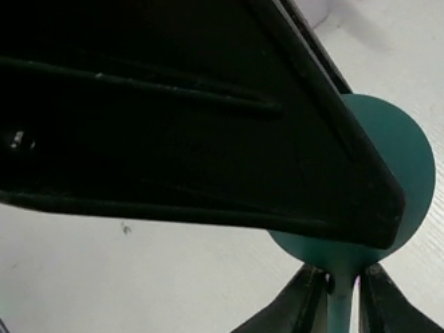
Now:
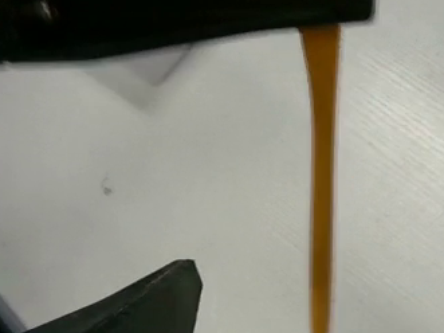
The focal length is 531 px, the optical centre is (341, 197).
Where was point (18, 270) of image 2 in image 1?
[23, 295]
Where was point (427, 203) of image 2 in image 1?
[440, 286]
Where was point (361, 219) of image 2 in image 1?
hidden
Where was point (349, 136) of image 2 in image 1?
hidden
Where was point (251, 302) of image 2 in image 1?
out of view
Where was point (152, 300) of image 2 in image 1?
on the gripper
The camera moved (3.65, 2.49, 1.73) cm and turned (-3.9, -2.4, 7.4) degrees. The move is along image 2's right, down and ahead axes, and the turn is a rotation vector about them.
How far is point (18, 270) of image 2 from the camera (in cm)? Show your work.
In image 1: (23, 295)
Lens distortion: too large to triangulate
Estimated depth: about 47.6 cm
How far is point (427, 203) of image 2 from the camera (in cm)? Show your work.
In image 1: (440, 286)
Lens distortion: small
With the camera's turn undone = (440, 286) rotated by (3.9, 2.4, -7.4) degrees = (471, 235)
Disparity in x = 471 - 427 = 44 px
Pixels from centre = 471 - 341 = 130 px
Depth = (focal length * move right - pixels from centre * move ahead) / disparity = (531 * 3.65 - 130 * 1.73) / 44 = (1938.15 - 224.9) / 44 = 1713.25 / 44 = 38.9 cm
